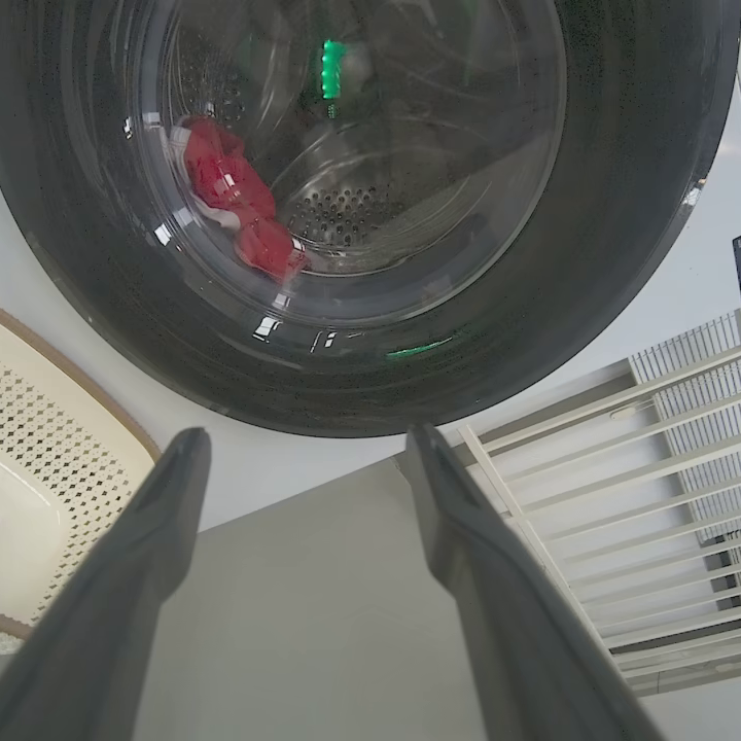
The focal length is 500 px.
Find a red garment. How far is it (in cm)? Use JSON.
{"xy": [231, 188], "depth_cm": 46.7}
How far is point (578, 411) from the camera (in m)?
1.662
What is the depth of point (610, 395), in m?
1.625
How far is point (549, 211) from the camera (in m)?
0.365
